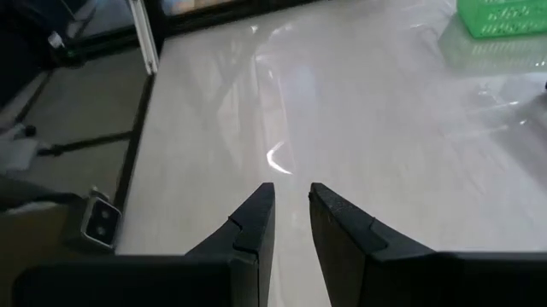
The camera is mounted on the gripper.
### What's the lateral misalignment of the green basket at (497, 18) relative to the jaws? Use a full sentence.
Centering the tool tip on the green basket at (497, 18) calls for a sideways translation of 28.8 centimeters right.

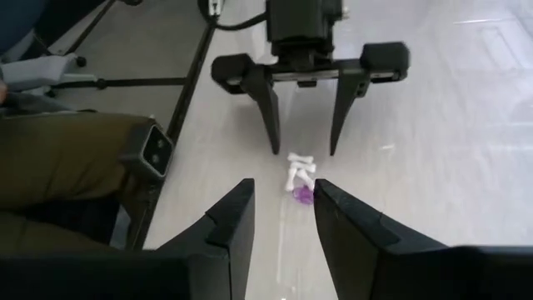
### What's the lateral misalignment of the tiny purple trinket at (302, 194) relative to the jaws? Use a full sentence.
Centering the tool tip on the tiny purple trinket at (302, 194) calls for a sideways translation of 2.4 centimeters right.

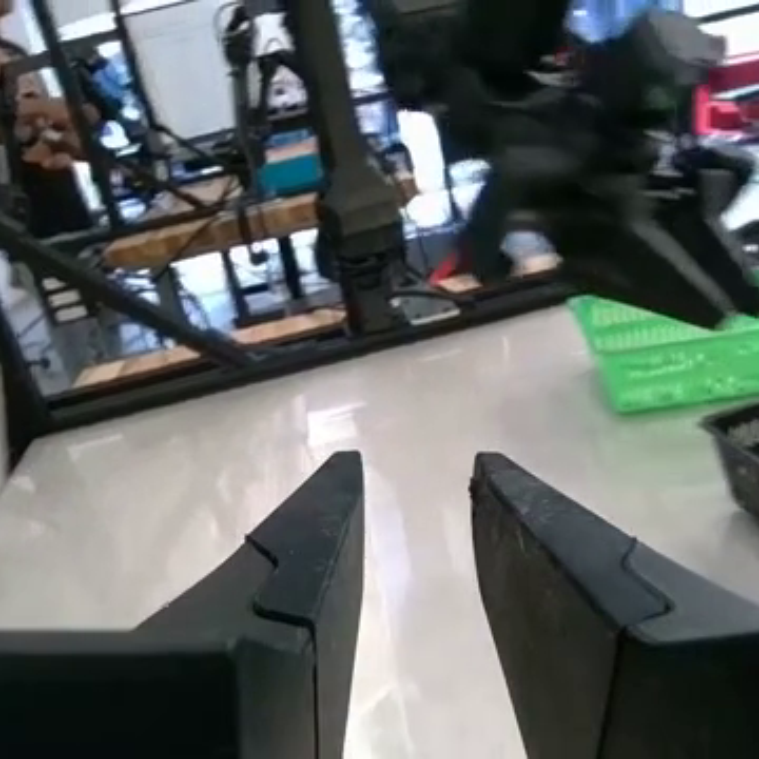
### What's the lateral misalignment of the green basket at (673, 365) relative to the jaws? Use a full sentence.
Centering the tool tip on the green basket at (673, 365) calls for a sideways translation of 19.6 centimeters right.

